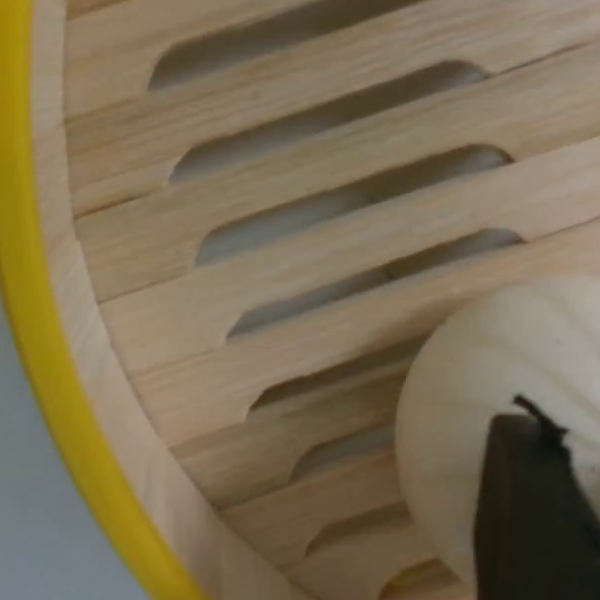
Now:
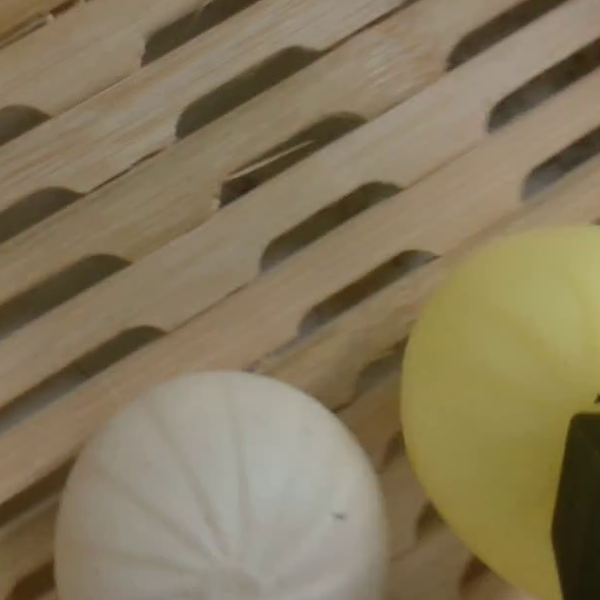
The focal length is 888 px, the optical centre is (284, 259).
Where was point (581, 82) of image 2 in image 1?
out of view
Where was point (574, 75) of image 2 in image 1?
out of view
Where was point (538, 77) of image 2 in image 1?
out of view
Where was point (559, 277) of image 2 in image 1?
out of view
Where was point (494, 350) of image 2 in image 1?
out of view
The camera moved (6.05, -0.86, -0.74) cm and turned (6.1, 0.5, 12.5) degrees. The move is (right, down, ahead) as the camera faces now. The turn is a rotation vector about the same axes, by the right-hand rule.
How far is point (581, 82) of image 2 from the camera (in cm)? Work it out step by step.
Same point in image 1: out of view, so can't triangulate
Estimated depth ≈ 16.7 cm
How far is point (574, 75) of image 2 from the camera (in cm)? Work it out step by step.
Same point in image 1: out of view, so can't triangulate
Estimated depth ≈ 16.9 cm
